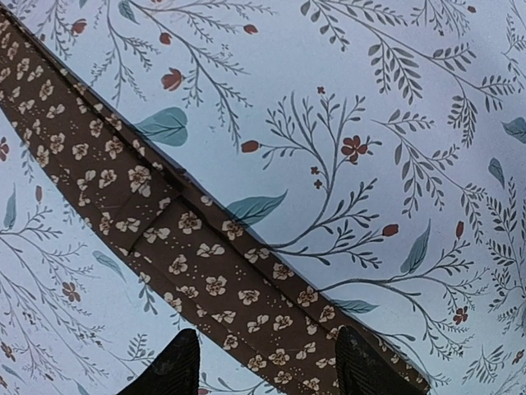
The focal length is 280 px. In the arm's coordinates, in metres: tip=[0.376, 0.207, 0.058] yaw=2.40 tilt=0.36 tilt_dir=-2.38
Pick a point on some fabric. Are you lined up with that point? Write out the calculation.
Fabric: pixel (126, 191)
Spot straight below the gripper: (265, 293)
Offset right in the image ≈ -0.065 m
Offset up in the image ≈ 0.053 m
Image right, in the arm's axes = (cos(yaw), sin(yaw)) = (cos(2.40), sin(2.40)) = (-0.737, 0.675)
Image up, in the arm's axes = (-sin(yaw), cos(yaw)) = (-0.675, -0.737)
Move = offset right × image right + offset up × image up = -0.065 × (-0.737, 0.675) + 0.053 × (-0.675, -0.737) = (0.012, -0.083) m
New position = tip + move = (0.376, 0.207) + (0.012, -0.083) = (0.388, 0.124) m
Length of the move = √(0.012² + (-0.083)²) = 0.084 m
Lined up (within 0.02 m)? 0.084 ≥ 0.02, so no
